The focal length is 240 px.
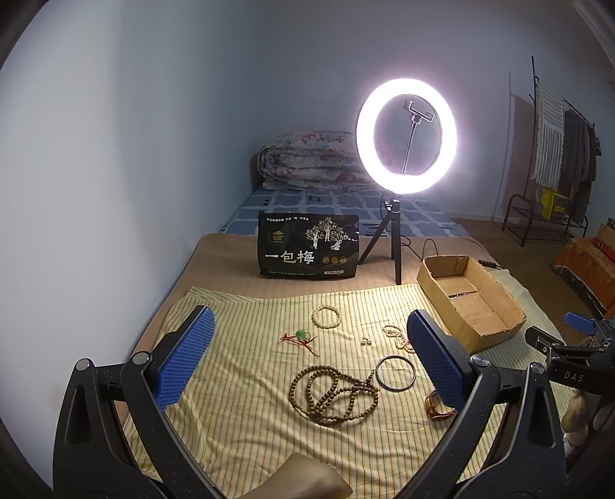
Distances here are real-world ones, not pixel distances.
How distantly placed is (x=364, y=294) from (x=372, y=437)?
0.314 metres

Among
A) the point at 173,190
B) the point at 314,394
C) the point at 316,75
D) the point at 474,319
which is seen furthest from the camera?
the point at 316,75

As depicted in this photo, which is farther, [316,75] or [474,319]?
[316,75]

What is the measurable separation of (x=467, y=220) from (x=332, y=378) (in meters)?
2.110

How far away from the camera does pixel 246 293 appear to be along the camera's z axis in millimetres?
503

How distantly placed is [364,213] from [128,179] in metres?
0.875

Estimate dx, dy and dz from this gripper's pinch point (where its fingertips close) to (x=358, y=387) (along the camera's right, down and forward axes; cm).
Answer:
(7.7, 18.4, 17.3)

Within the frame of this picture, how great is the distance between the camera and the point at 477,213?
1.831m

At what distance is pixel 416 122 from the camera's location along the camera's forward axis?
41.4 centimetres

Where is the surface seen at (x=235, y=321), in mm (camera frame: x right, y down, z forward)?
(-138, 152, 421)

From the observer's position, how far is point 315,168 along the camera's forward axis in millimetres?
1241

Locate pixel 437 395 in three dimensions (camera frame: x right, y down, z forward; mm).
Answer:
(202, 240, 270)

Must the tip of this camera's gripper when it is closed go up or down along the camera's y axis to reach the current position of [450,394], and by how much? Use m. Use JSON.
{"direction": "down", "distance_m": 0.020}

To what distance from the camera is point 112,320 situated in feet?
0.958

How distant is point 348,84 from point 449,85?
0.862m

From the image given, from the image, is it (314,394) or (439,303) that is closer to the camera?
(314,394)

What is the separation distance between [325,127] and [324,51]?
579 mm

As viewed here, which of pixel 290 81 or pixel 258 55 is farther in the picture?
pixel 290 81

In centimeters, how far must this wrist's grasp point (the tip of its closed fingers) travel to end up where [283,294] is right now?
38.9

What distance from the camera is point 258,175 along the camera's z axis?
136.9cm

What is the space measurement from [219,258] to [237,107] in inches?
28.44

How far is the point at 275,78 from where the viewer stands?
131.7 cm

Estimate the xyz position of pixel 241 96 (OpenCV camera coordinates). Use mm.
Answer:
(-317, -694, 941)

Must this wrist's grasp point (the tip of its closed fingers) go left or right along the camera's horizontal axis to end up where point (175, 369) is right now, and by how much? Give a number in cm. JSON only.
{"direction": "left", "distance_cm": 4.8}

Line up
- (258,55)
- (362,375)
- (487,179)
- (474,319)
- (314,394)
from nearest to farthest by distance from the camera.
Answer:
(314,394)
(362,375)
(474,319)
(258,55)
(487,179)

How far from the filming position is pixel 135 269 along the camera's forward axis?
1.233ft

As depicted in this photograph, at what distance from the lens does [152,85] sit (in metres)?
0.344
